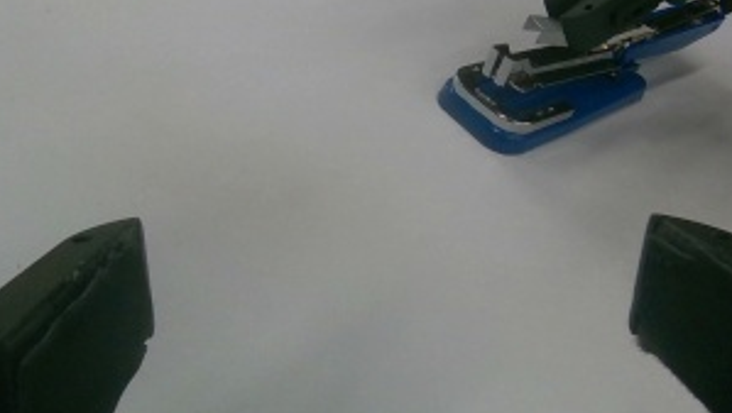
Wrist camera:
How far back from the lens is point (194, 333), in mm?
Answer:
170 millimeters
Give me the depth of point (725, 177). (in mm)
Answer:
292 millimeters
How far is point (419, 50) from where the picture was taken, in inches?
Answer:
12.8 inches
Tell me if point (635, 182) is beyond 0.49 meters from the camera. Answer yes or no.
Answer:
no
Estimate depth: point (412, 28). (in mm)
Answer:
344 millimeters
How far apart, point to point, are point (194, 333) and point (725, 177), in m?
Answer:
0.282 meters
